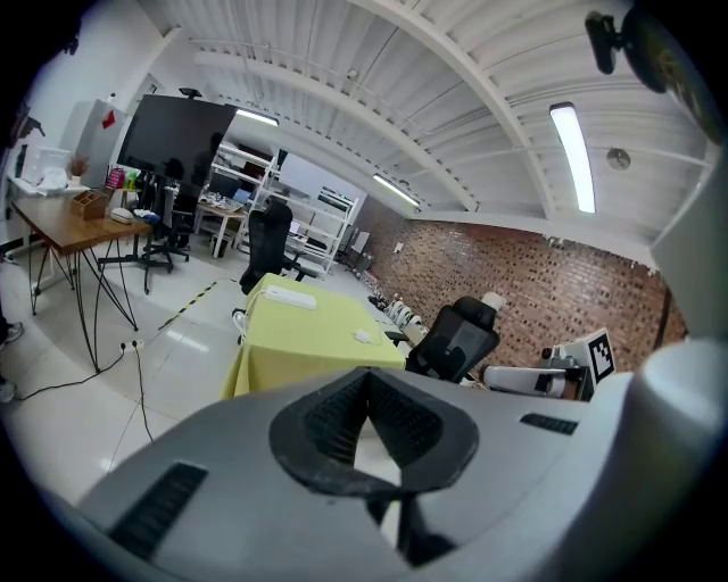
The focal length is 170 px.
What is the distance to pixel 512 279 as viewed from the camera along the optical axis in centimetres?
195.2

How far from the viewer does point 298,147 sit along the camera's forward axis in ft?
10.059

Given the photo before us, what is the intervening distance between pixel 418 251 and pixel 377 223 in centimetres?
307.7

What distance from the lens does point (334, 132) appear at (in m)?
2.622

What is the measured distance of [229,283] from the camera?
179.8 centimetres

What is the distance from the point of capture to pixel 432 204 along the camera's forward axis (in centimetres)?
399.8

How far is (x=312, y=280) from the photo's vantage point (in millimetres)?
3436

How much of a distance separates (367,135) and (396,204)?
2.089 meters

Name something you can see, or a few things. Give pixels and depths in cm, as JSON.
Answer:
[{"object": "strip", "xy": [292, 298], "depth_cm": 68.7}]

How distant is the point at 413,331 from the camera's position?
2.740 meters

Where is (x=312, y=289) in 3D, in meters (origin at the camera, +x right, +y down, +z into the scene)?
(-0.305, 0.023, 0.964)

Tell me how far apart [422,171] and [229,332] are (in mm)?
3384

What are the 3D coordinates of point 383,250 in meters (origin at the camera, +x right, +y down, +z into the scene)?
(0.576, -1.081, 5.257)

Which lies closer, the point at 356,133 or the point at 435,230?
the point at 356,133

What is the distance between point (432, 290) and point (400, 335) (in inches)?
88.42

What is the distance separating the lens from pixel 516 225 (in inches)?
80.50

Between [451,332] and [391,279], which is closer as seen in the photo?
[451,332]

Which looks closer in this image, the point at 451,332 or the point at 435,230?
the point at 451,332
